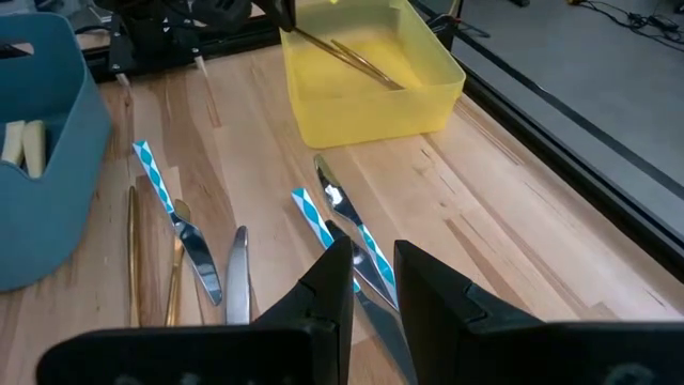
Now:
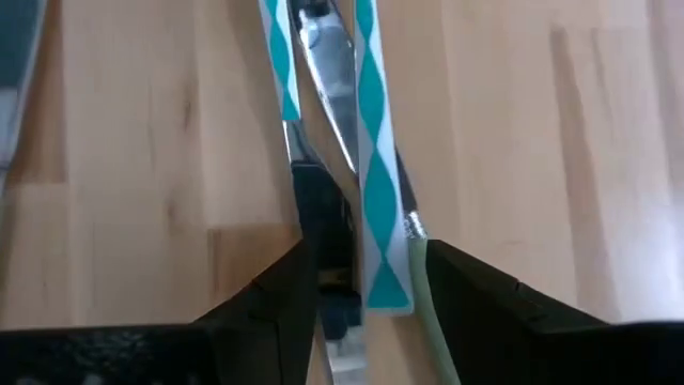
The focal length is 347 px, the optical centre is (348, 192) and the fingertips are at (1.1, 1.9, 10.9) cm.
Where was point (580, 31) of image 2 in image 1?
[455, 217]
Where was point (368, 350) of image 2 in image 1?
out of view
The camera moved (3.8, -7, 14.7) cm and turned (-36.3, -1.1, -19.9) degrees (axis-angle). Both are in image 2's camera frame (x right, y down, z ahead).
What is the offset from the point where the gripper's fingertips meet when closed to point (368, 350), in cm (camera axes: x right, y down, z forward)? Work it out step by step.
Match in image 1: out of view, so can't triangulate
Depth ≈ 11.9 cm
Right of the camera = (x - centre x) * depth / focal length = (368 - 348) * 11.9 / 347 = 0.7 cm
Down from the camera = (y - centre y) * depth / focal length = (350 - 192) * 11.9 / 347 = 5.4 cm
From the fingertips = (right, down, depth) - fingertips = (0.7, 5.4, 11.9) - (1.1, 1.9, 10.9) = (-0.4, 3.5, 1.0) cm
Would the fingertips close on that exact spot? no
